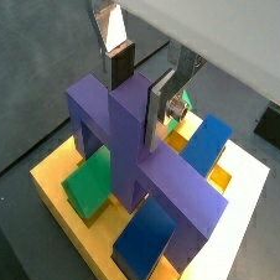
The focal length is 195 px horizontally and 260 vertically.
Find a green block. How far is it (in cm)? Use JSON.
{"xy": [89, 186], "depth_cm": 20.8}
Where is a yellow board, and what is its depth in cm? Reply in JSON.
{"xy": [56, 186], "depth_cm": 23.8}
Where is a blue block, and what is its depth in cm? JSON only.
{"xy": [149, 235], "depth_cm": 18.3}
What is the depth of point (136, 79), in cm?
14.5
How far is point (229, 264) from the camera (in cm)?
20.1
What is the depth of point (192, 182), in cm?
14.5
